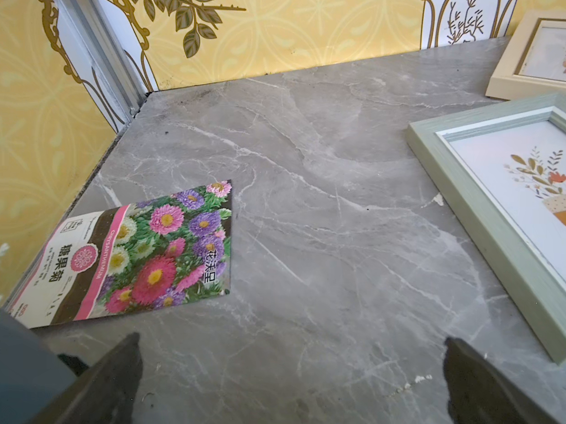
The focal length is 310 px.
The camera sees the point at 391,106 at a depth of 32.9 cm.
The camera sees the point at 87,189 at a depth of 33.2 cm.
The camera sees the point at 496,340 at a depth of 17.4 cm.
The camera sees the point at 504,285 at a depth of 18.8 cm.
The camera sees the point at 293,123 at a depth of 34.1 cm.
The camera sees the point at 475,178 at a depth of 22.7 cm.
